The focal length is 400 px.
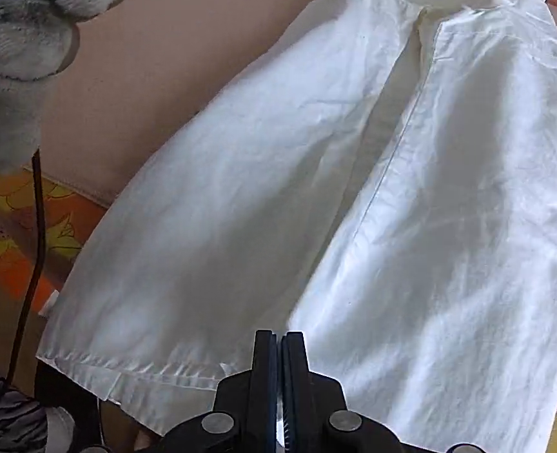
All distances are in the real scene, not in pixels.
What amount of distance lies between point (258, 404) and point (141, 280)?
0.105 meters

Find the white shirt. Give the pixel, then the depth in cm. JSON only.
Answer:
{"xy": [372, 171], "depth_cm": 18.7}

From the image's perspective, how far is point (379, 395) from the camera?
0.123m

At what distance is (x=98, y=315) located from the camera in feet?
0.532

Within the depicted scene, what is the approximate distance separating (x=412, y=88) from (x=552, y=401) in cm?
19.2

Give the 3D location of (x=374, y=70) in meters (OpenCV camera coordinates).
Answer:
(0.063, -0.102, 0.240)

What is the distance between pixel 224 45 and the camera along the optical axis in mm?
327

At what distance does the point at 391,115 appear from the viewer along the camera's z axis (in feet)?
0.710

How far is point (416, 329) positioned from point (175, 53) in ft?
1.022

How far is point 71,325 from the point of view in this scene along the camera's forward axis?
162 millimetres

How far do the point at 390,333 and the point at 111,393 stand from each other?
116 mm

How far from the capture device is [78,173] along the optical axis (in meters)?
0.241

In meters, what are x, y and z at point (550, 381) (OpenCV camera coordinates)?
(0.110, 0.061, 0.123)

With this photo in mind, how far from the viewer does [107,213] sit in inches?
7.49

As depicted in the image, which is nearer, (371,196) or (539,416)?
(539,416)

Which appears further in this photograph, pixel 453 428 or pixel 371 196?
pixel 371 196

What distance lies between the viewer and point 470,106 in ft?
0.696

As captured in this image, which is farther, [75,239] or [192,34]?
[192,34]
